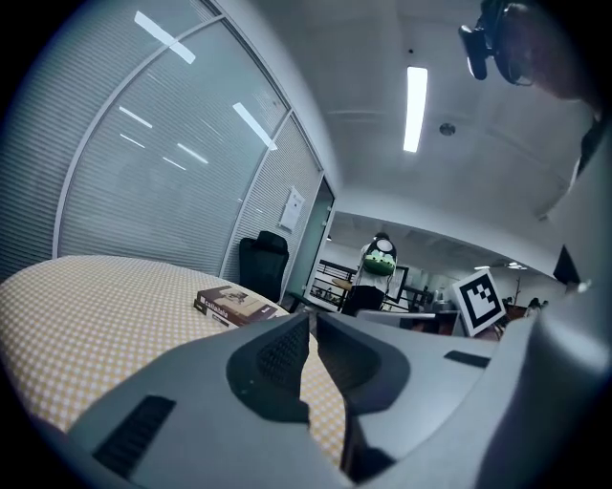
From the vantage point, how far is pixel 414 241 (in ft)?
11.06

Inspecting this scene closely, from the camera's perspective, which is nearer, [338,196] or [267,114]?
[267,114]

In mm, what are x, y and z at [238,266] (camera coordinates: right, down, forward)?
(-607, 201, 1198)

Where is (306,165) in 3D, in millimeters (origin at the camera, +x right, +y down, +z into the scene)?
(-13, -1017, 1730)

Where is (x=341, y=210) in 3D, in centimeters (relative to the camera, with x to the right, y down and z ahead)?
(73.6, -72.3, 300.2)

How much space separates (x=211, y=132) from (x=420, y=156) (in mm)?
3018

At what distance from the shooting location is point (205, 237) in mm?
880

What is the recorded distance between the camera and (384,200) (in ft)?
8.82

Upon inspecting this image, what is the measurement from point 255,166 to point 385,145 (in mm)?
2379

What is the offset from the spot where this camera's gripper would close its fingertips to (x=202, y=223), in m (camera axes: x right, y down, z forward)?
(-0.712, -0.190, 0.730)

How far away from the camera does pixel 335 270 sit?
319.2cm

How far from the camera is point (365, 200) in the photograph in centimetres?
282.5

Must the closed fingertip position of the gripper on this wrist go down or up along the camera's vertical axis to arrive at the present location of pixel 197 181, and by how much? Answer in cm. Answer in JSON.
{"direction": "up", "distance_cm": 44.3}

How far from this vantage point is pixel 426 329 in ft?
0.40

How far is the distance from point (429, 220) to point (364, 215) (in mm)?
1309

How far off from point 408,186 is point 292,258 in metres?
2.75

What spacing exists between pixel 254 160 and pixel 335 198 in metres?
2.14

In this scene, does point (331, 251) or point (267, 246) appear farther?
point (331, 251)

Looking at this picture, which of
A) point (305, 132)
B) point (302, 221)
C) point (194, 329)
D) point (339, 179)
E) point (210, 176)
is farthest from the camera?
point (339, 179)

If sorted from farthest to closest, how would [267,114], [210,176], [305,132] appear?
[305,132]
[267,114]
[210,176]

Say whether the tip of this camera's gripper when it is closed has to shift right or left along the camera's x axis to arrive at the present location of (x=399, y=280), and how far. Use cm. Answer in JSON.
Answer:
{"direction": "right", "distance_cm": 111.0}

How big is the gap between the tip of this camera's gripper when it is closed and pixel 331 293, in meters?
3.05

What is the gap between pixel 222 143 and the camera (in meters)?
0.78

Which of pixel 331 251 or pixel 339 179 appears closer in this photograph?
pixel 339 179

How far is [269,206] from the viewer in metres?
1.36

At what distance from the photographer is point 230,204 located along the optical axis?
100.1 cm

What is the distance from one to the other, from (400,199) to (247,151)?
2847mm
